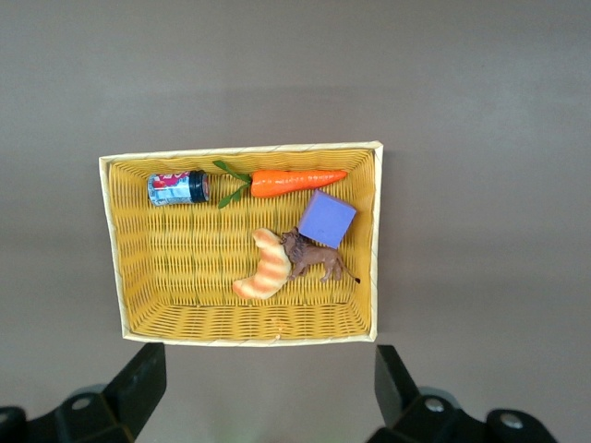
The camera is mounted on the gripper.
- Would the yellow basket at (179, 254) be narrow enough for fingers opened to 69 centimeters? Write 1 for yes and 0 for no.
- 1
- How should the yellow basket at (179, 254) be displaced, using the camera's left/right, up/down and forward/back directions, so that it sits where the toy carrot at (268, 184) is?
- right by 14.7 centimeters, up by 10.6 centimeters and back by 5.8 centimeters
